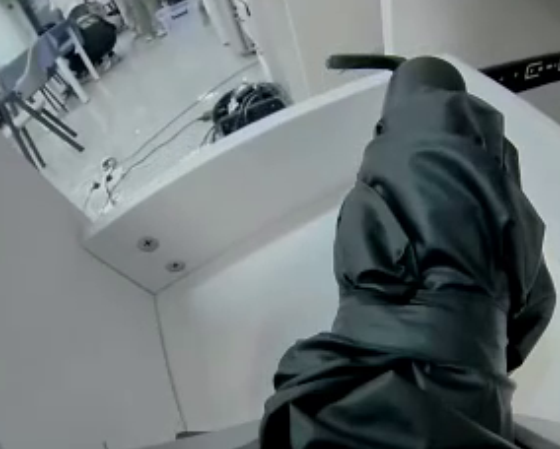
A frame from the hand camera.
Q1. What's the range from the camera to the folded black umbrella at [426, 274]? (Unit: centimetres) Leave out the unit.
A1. 7.4

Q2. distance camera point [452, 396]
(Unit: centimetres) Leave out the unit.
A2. 6.0

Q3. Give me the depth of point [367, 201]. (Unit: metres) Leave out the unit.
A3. 0.088

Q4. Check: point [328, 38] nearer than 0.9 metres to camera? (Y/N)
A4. Y.

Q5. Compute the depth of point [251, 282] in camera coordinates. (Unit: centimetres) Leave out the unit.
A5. 22.5

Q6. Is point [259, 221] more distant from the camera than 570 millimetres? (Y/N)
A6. N.

